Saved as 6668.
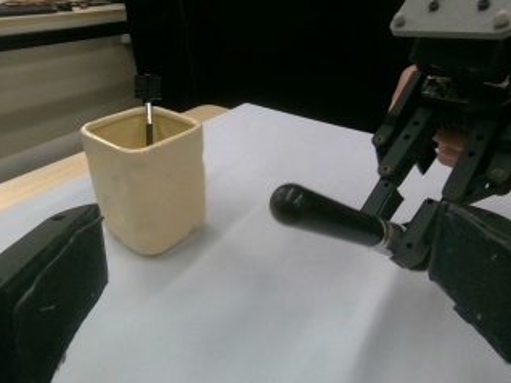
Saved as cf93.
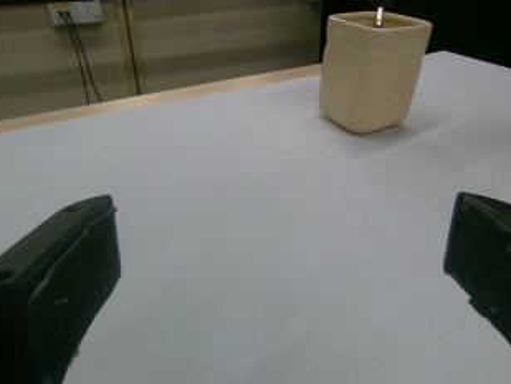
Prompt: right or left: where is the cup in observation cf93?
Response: Right

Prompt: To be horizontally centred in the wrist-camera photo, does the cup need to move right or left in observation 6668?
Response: Right

